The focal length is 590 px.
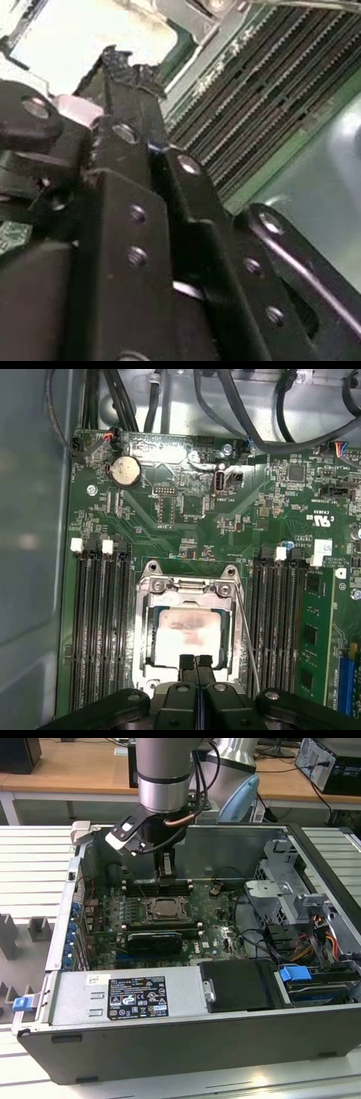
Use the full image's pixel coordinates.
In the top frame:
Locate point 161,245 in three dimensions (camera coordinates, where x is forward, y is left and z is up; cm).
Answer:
(9.1, 0.3, -1.0)

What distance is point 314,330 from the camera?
0.364ft

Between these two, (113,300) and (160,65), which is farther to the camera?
(160,65)

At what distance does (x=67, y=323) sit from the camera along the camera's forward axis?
0.239 ft

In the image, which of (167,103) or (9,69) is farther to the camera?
(167,103)

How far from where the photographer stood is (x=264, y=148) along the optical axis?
0.766 feet

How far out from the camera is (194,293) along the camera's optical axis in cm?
9.7

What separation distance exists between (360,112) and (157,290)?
0.543 ft

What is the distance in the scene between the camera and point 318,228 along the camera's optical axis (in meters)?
0.215

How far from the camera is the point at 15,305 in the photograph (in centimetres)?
7.3

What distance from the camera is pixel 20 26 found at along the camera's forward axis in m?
0.189

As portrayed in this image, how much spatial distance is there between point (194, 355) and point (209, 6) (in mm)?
135

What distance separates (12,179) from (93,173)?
0.015 m

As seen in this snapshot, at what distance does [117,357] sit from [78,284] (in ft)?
0.048

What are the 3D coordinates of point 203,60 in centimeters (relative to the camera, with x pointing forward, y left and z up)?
(20.8, -0.8, 4.2)

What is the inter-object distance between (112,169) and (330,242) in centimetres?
11.7

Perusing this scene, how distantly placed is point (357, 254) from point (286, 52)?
70 millimetres

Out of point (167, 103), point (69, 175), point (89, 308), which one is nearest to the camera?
point (89, 308)

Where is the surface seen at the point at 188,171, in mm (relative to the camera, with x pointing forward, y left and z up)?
(129, -1, 2)

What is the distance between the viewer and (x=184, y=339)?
3.38 inches

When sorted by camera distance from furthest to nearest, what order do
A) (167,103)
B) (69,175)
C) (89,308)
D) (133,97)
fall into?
(167,103) > (133,97) > (69,175) > (89,308)

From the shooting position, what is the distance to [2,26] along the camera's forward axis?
0.189 m
